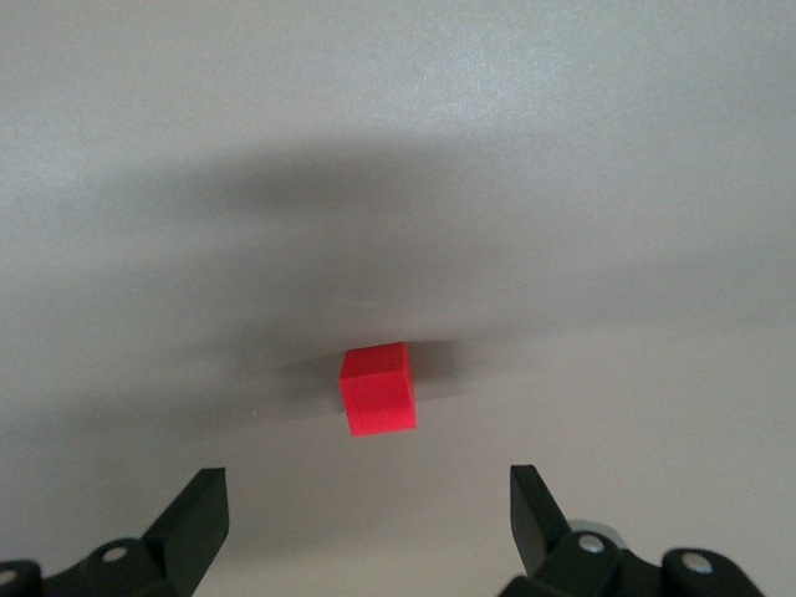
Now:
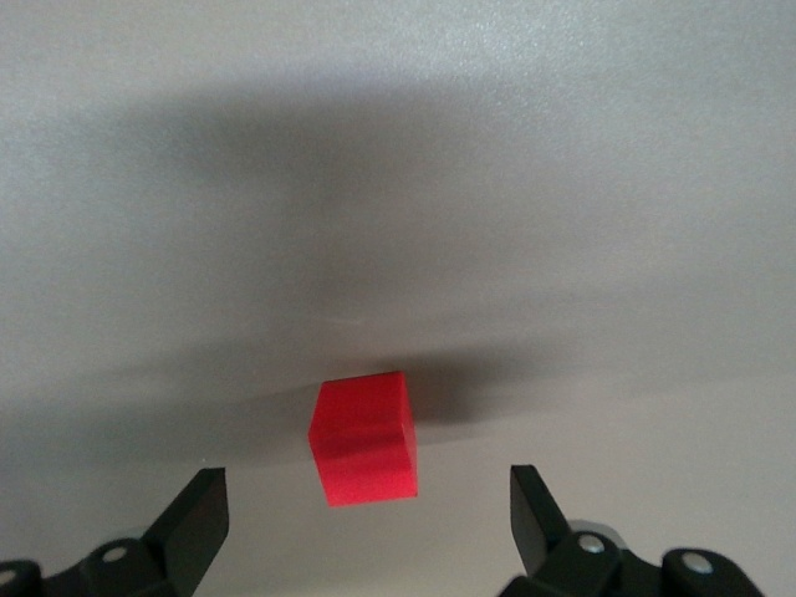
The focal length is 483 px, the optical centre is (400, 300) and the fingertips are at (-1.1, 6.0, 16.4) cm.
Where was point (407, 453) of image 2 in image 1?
[409, 399]
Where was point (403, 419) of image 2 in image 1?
[407, 376]
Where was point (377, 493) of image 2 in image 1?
[387, 426]
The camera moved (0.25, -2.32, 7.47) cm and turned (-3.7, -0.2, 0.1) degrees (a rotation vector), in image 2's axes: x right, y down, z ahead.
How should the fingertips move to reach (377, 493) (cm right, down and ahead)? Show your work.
In image 1: (387, 426)
Lens distortion: small
Corrected for the turn = (387, 426) rotated by (3.7, 0.2, -0.1) degrees = (389, 393)
Disparity in y = 393 - 493 = -100 px
Pixels from centre = 393 - 300 = 93 px
Depth = (focal length × move down - pixels from centre × move ahead) / disparity = (483 × (-2.32) - 93 × 7.47) / (-100) = (-1120.56 - 694.71) / (-100) = -1815.27 / (-100) = 18.2 cm
Right of the camera = (x - centre x) × depth / focal length = (377 - 400) × 18.2 / 483 = -0.9 cm
Down from the camera = (y - centre y) × depth / focal length = (493 - 300) × 18.2 / 483 = 7.3 cm
Offset = (right, down, depth) - fingertips = (-0.9, 7.3, 18.2) - (-1.1, 6.0, 16.4) = (0.2, 1.3, 1.8) cm
Between the fingers? no
